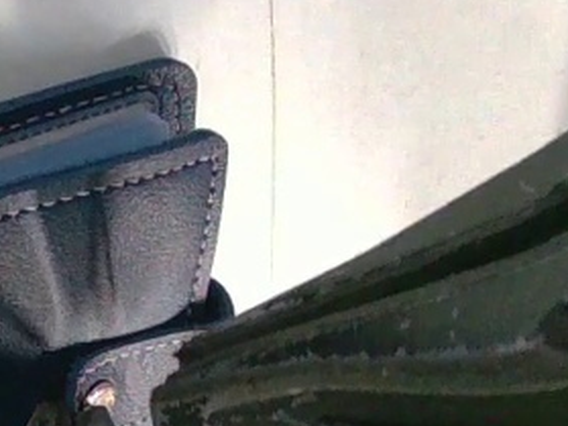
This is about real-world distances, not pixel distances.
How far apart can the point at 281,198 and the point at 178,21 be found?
5.1cm

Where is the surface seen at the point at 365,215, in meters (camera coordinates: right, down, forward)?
(0.017, 0.001, 0.209)

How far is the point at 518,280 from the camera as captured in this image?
93 mm

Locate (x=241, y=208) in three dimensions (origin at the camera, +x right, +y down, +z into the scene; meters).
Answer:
(-0.009, -0.001, 0.178)

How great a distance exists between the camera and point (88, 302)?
0.137 metres

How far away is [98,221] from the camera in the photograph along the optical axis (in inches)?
5.15

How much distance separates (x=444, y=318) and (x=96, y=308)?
2.46 inches

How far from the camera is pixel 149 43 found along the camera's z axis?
144 mm

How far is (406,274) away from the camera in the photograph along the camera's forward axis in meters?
0.110

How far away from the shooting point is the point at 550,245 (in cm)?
9.3

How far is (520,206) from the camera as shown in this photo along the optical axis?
10.3cm

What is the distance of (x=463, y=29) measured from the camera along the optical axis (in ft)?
0.661

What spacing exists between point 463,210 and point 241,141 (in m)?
0.065

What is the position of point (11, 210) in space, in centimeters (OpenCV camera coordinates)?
(-3.8, -0.1, 11.8)

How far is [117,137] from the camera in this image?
13.4cm

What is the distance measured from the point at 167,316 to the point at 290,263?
2.00 inches
